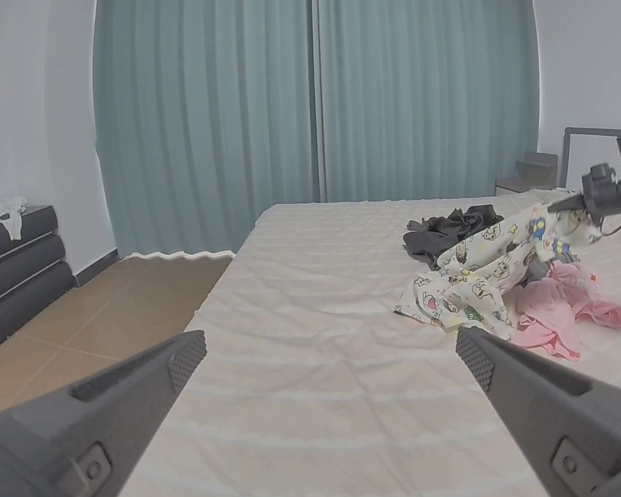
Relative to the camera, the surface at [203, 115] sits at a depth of 58.7in.
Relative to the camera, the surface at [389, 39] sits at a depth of 50.6in.
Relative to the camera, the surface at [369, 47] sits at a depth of 51.8in.
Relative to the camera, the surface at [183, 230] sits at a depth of 71.1in.
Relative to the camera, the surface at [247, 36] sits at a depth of 50.7in.
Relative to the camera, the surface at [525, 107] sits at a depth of 57.1in.
